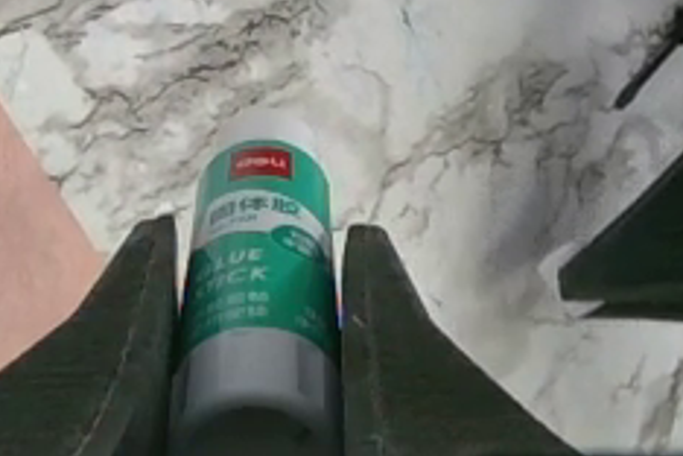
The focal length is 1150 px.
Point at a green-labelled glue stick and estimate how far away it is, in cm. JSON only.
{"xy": [255, 299], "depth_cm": 11.2}
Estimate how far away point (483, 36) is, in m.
0.455
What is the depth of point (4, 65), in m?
0.295
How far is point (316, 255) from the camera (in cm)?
12.6
